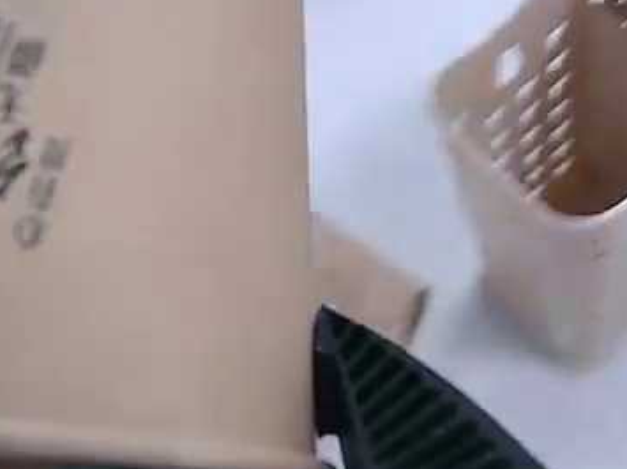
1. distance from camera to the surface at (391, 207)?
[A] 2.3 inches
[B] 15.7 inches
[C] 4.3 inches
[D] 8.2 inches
[B] 15.7 inches
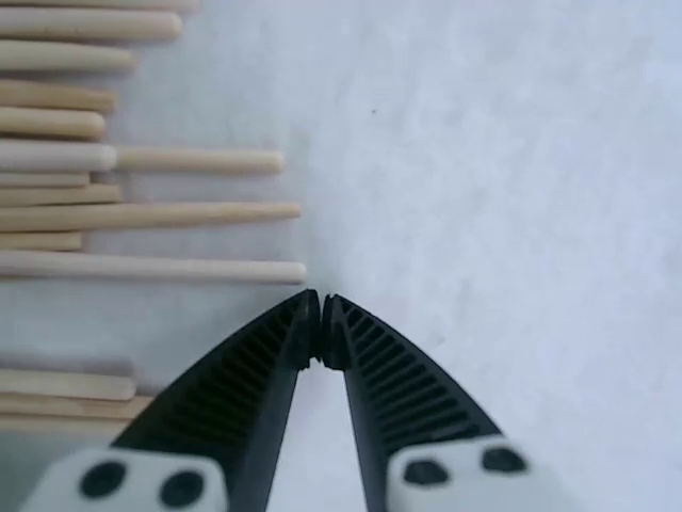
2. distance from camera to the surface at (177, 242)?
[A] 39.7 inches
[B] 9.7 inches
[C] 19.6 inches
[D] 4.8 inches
[D] 4.8 inches
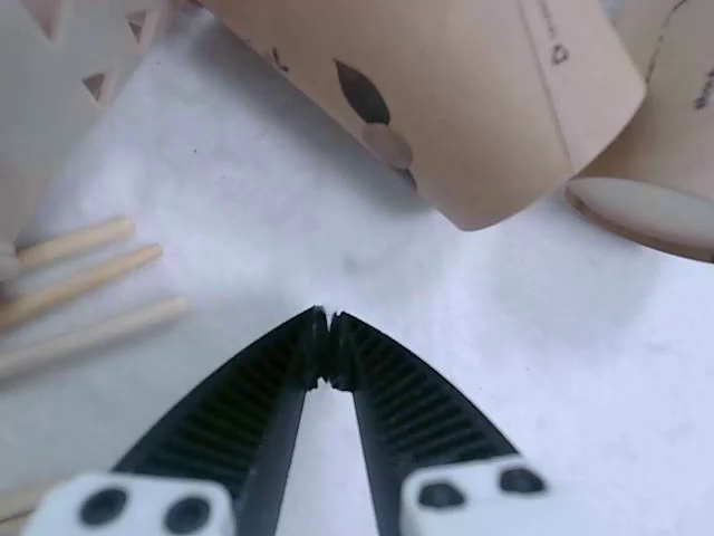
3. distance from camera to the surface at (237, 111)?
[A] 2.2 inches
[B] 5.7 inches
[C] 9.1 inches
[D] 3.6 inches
[B] 5.7 inches
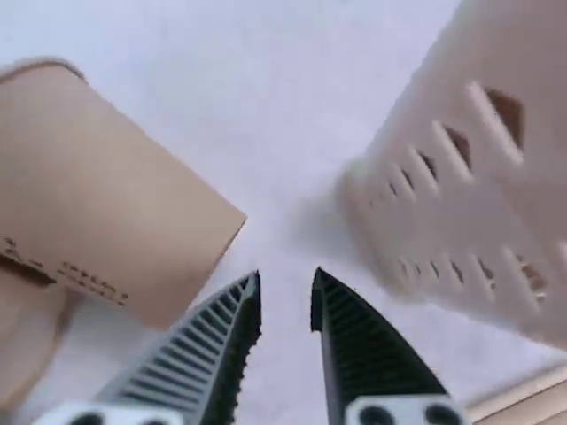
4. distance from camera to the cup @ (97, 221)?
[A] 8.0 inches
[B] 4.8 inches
[B] 4.8 inches
